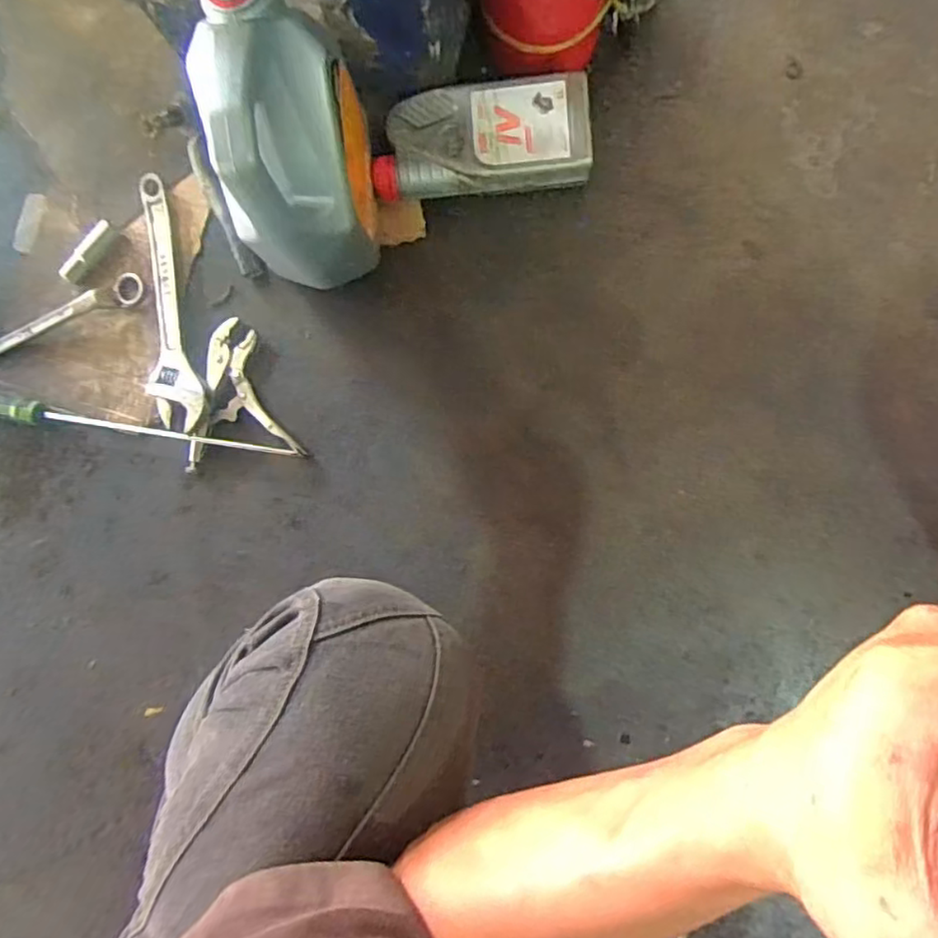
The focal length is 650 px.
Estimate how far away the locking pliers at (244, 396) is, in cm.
72.0
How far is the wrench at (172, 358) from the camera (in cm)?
72.2
